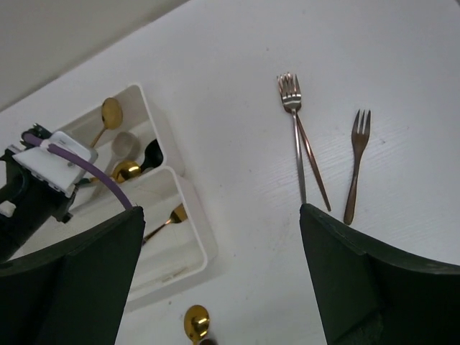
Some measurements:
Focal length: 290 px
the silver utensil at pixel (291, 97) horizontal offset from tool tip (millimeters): 97 right
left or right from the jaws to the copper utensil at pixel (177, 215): left
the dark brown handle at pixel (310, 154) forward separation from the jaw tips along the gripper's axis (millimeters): 206
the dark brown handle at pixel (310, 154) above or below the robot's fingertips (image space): above
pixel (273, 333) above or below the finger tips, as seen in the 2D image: below
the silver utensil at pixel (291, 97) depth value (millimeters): 424
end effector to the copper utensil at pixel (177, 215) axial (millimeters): 156
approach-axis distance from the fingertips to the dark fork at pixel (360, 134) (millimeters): 220
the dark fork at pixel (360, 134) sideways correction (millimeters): 190 right
